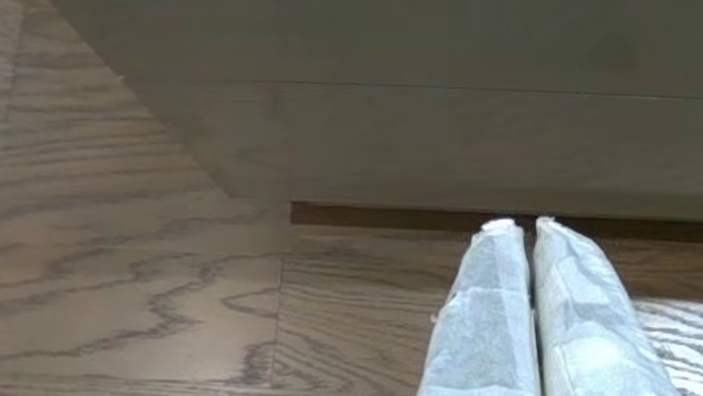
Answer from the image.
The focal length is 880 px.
Let me know the depth of point 68,282. [inches] Reply in plain English.
=> About 35.0 inches.
Let me know the depth of point 563,34. [inches] Reply in plain English.
=> About 17.7 inches.
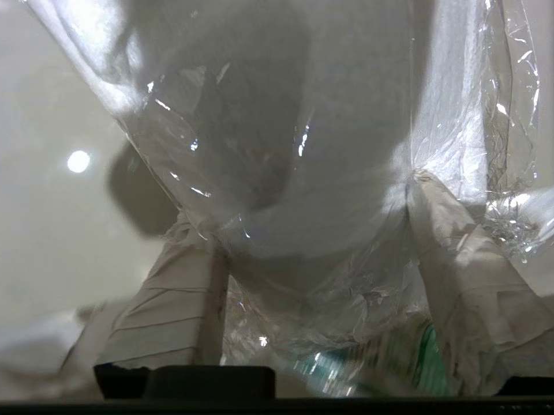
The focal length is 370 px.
Let me know the depth of point 6,263. [inches] Reply in plain English.
=> About 16.3 inches.
Let me know the depth of point 2,246. [inches] Reply in plain English.
=> About 15.8 inches.
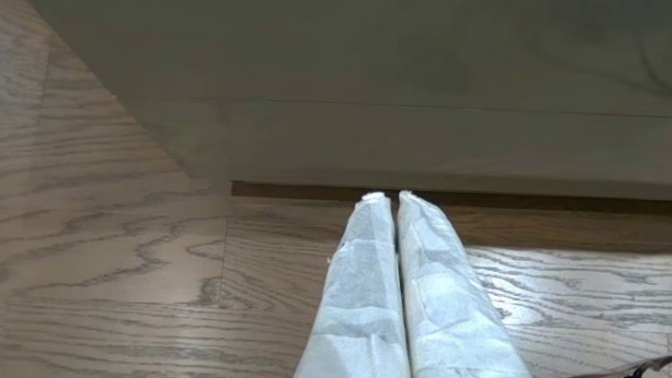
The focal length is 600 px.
Let me know the depth of point 4,115. [inches] Reply in plain English.
=> About 36.0 inches.
Let me know the depth of point 17,7. [inches] Reply in plain English.
=> About 37.7 inches.
